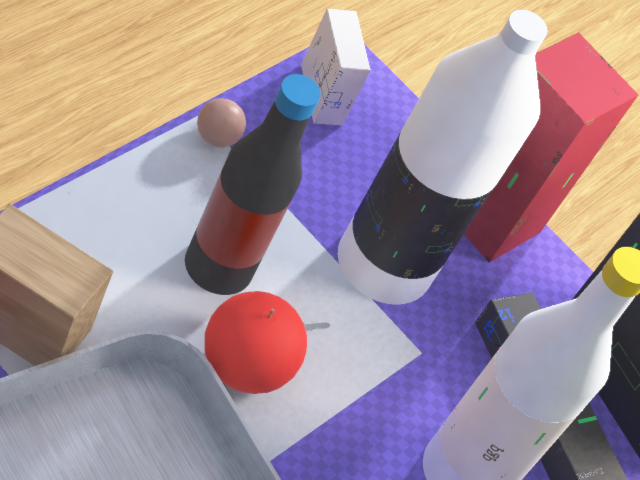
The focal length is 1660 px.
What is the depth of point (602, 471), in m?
1.346
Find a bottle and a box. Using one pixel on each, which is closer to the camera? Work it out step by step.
Bottle: at (535, 382), depth ~ 118.6 cm
Box: at (553, 144), depth ~ 137.0 cm
Depths: 118.6 < 137.0
Answer: bottle
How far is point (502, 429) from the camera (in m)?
1.235
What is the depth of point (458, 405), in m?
1.294
